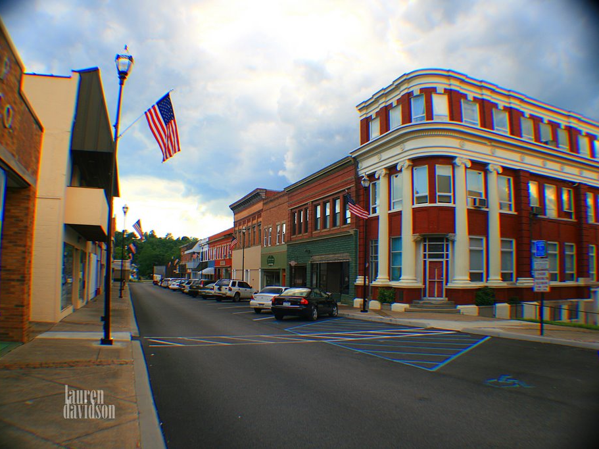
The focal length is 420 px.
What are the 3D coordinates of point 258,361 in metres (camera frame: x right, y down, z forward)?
(-0.95, 3.14, 9.49)

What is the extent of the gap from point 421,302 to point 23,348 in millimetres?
18628

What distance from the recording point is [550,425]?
18.6ft

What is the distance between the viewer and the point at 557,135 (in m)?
29.1

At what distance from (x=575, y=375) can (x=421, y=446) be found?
18.5ft

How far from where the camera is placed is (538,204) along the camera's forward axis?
27.0 meters

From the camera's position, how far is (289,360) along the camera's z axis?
974 cm

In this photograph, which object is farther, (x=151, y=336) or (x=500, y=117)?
(x=500, y=117)

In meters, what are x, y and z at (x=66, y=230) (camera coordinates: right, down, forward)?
(-9.13, 0.23, 16.03)

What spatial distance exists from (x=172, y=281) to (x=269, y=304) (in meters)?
38.0

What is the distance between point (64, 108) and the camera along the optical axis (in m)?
15.3

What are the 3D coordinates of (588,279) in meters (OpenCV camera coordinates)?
(19.77, 3.73, 29.10)

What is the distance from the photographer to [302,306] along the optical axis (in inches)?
740

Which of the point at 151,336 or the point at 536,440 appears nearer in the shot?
the point at 536,440

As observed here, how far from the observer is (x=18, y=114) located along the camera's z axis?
8.49 m

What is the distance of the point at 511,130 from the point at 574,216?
27.2 feet

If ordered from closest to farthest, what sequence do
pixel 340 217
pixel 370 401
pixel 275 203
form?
1. pixel 370 401
2. pixel 340 217
3. pixel 275 203

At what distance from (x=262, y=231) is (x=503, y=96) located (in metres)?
27.6

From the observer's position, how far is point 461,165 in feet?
77.0

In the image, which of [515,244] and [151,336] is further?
[515,244]

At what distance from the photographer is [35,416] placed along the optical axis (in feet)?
16.6

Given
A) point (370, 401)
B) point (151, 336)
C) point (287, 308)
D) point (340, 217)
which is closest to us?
point (370, 401)

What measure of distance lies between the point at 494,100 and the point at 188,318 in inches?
859
